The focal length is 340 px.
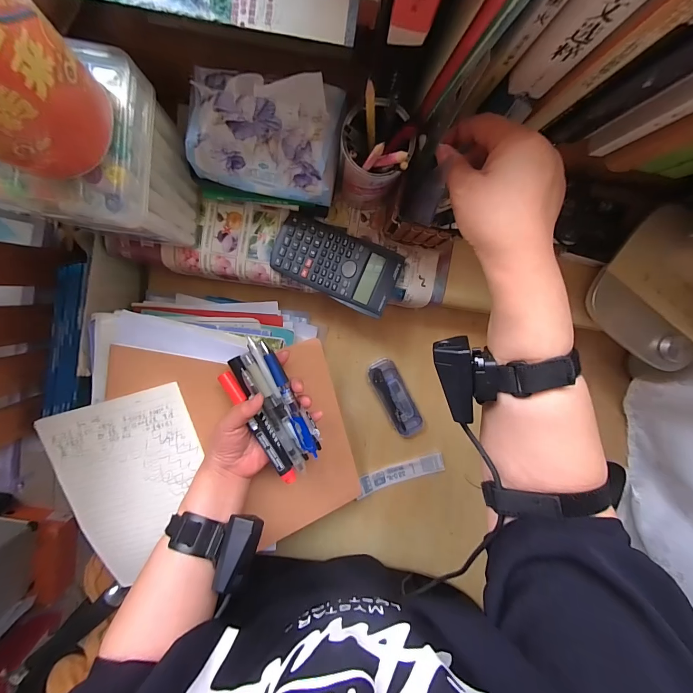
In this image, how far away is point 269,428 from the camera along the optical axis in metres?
0.387

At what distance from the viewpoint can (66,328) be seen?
40.9cm

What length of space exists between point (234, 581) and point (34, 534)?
4.523 ft

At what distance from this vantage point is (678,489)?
48.9 centimetres

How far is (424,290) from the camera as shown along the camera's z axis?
0.428 meters

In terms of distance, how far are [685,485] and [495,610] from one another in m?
0.416

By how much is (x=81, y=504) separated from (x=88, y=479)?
33 millimetres

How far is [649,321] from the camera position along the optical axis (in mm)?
427

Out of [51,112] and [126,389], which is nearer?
[51,112]

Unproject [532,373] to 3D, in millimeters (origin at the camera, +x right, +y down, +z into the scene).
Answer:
(136, 20, 244)

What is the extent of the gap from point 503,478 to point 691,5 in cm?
30.5

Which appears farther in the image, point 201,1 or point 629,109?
point 629,109

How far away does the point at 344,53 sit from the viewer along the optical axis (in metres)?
0.296

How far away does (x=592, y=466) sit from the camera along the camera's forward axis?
0.835 ft

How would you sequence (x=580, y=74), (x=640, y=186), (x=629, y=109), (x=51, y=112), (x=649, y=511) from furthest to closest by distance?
(x=649, y=511) > (x=640, y=186) > (x=629, y=109) > (x=580, y=74) > (x=51, y=112)

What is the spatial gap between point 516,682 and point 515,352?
0.221 meters

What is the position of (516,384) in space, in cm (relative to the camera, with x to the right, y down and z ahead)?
(13.0, 2.9, 25.5)

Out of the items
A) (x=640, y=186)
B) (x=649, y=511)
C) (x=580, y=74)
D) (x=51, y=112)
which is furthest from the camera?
(x=649, y=511)

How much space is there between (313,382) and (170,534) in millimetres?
228

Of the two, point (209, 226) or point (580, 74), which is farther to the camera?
point (209, 226)

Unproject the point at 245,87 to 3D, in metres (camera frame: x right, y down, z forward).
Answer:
(-0.081, -0.208, 0.269)

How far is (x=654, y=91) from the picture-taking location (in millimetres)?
240

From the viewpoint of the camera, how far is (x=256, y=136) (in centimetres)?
30.5
